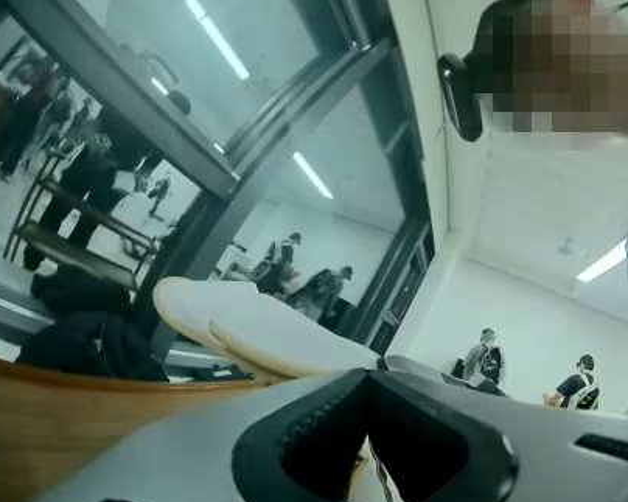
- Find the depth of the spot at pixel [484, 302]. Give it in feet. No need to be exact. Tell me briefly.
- Somewhere near 10 ft.
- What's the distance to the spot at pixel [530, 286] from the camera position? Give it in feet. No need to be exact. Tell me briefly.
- The camera is 9 ft from the spot at pixel [530, 286].
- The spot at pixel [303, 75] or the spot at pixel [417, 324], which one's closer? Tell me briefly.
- The spot at pixel [303, 75] is closer to the camera.
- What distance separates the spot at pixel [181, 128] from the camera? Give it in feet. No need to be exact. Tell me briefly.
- The camera is 2 ft from the spot at pixel [181, 128].
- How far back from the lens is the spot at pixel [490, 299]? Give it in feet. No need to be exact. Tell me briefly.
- I'd say 10 ft.
